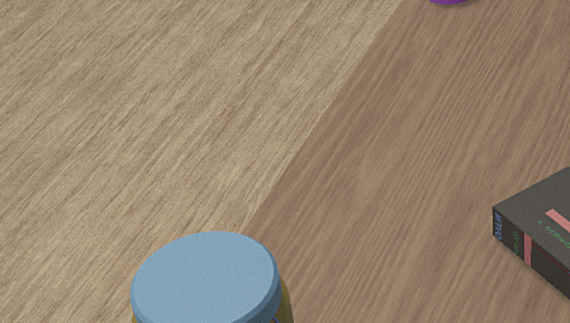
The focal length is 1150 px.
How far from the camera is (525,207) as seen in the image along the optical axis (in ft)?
2.32

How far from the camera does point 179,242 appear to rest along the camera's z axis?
0.54 metres

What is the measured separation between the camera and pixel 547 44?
0.89m

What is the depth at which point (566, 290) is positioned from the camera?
2.214 feet

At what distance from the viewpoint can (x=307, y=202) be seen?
778 millimetres
